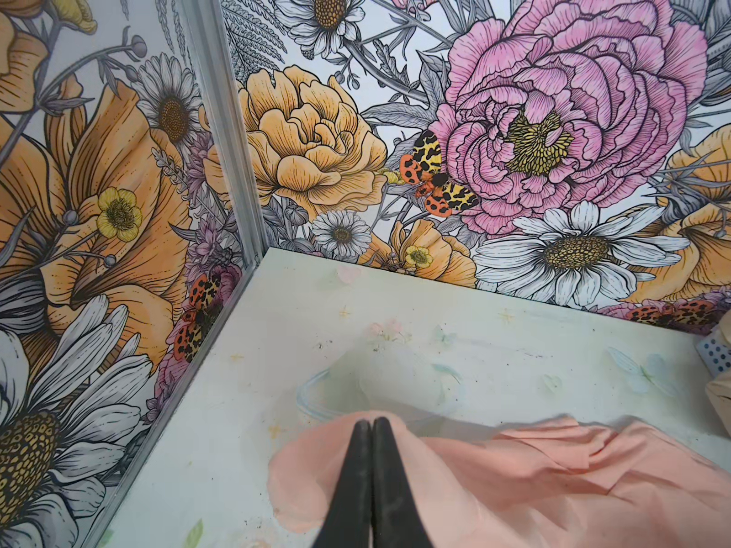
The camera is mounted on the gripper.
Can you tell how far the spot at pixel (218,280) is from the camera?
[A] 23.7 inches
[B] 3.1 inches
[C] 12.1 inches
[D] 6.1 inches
[A]

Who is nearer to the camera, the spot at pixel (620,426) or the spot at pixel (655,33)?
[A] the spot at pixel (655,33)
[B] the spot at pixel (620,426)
[A]

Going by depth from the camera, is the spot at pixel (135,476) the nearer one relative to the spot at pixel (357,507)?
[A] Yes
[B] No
[B]

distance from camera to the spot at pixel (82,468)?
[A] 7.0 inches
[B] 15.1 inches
[B]

